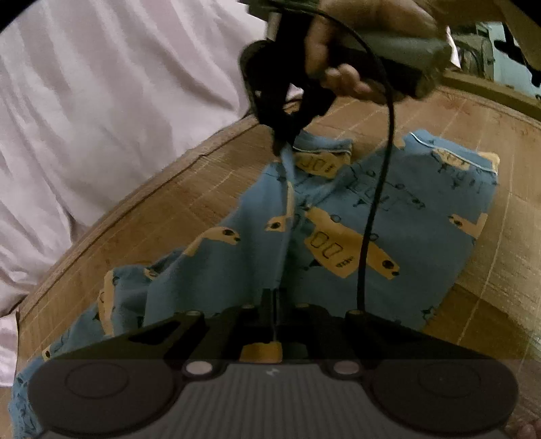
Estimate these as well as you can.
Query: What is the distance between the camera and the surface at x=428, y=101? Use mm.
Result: 388 millimeters.
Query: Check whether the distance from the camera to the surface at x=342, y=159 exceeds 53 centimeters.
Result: No
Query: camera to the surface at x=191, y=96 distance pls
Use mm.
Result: Roughly 383 millimeters from the viewpoint.
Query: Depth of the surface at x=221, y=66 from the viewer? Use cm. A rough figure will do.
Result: 37 centimeters.
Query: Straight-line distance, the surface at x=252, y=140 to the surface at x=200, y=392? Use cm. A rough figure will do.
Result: It comes to 39 centimeters.
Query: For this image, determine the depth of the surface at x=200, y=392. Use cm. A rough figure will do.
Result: Estimated at 5 centimeters.
